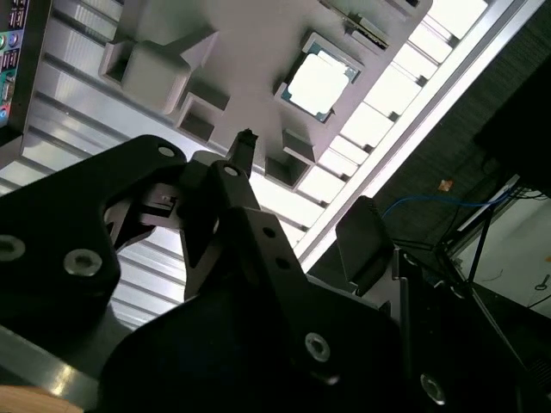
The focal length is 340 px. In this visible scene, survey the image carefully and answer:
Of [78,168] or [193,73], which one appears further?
[193,73]

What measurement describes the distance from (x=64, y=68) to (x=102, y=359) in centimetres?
33.3

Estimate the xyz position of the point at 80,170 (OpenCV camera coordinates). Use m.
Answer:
(-0.048, -0.008, 0.084)

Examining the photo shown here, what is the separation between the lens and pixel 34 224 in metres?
0.066

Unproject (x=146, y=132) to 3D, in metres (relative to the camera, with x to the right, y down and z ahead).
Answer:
(-0.129, -0.072, 0.344)

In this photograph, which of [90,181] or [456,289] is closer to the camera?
[90,181]

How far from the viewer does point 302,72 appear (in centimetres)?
29.1

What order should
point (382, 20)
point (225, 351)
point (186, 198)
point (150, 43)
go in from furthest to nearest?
point (382, 20) > point (150, 43) > point (186, 198) > point (225, 351)

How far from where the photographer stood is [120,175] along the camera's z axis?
89mm

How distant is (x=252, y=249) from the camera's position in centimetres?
8.2

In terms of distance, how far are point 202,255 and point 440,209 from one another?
4.705ft

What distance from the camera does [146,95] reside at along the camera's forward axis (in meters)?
0.179

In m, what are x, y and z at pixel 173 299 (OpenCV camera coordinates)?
(-0.140, 0.133, 0.471)

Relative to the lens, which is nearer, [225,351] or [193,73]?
[225,351]

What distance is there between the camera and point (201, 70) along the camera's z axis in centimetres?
30.5

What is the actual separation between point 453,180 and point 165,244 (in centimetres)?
120.6

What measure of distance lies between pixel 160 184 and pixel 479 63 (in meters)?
0.320

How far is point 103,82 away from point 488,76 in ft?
3.934

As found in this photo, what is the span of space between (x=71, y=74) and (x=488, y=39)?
1.235ft

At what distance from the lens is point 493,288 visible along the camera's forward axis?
1441 millimetres

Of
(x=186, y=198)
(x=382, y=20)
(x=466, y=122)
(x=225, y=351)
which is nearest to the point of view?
(x=225, y=351)

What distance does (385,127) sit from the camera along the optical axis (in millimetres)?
339

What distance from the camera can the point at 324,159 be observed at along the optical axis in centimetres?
35.9
